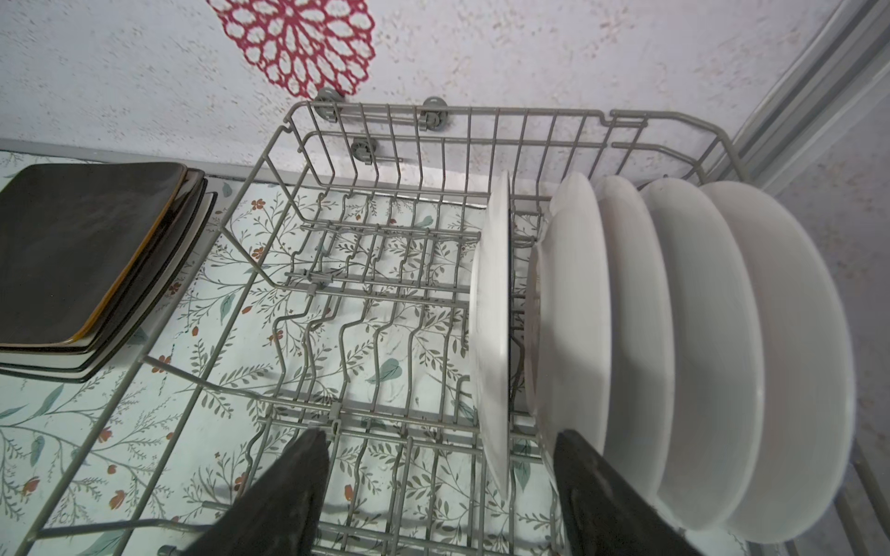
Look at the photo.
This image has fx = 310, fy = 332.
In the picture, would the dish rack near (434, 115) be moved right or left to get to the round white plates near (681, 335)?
Right.

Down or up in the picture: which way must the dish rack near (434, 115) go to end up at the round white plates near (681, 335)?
Down.

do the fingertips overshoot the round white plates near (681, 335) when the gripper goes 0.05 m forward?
Yes.

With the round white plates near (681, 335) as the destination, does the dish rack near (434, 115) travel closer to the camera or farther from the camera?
Closer.

